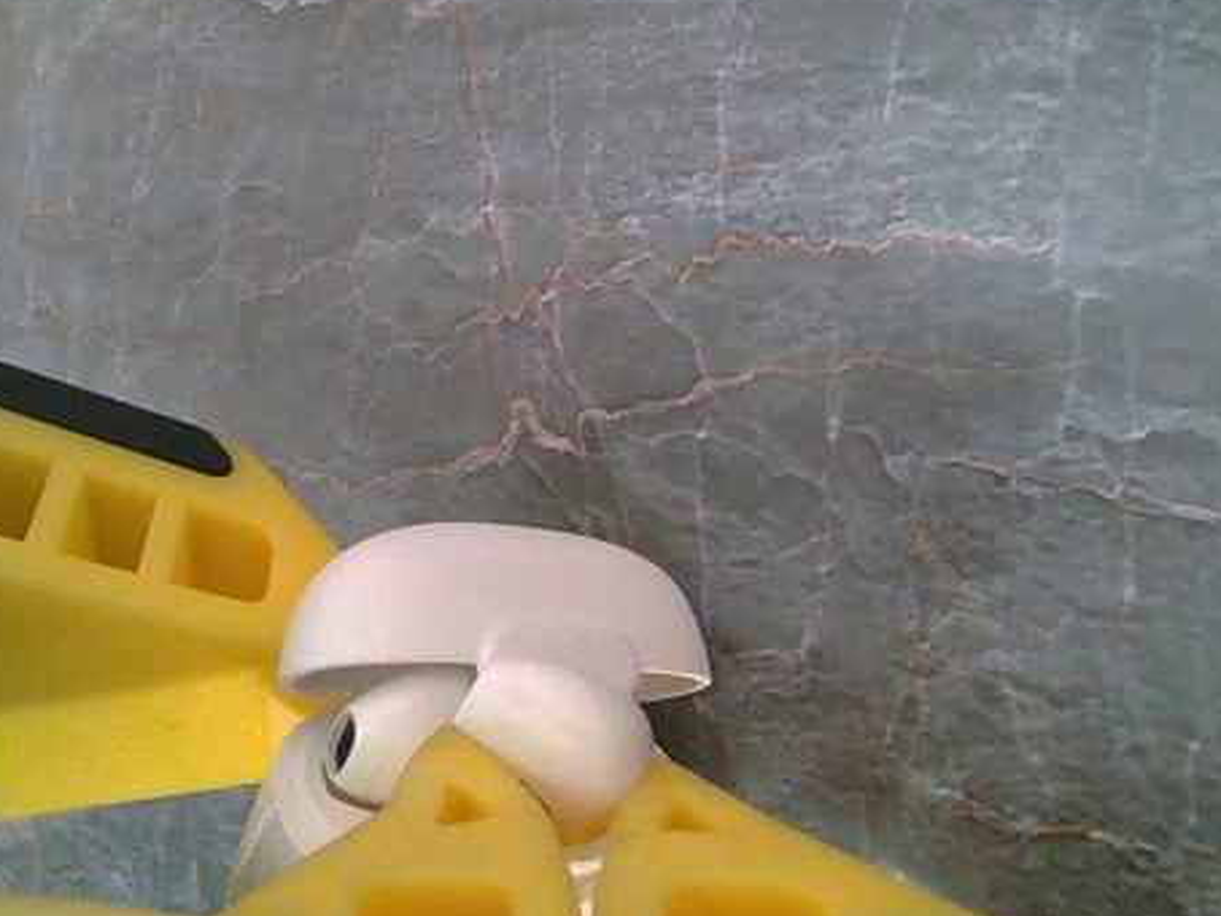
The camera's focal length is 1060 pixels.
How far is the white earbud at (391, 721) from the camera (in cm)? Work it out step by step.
Actual size ≈ 1.4 cm
Endpoints: (335, 791), (433, 669)
Size in pixels = √((433 - 335)² + (791 - 669)²) = 156 px
Distance = focal length × actual size / size in pixels = 1060 × 1.4 / 156 = 9.5 cm
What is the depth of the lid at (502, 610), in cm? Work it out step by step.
Actual size ≈ 3.9 cm
Endpoints: (299, 606), (692, 615)
Size in pixels = √((692 - 299)² + (615 - 606)²) = 393 px
Distance = focal length × actual size / size in pixels = 1060 × 3.9 / 393 = 10.5 cm
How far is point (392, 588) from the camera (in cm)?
9.6
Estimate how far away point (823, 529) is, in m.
0.109
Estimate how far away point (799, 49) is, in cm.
11.4
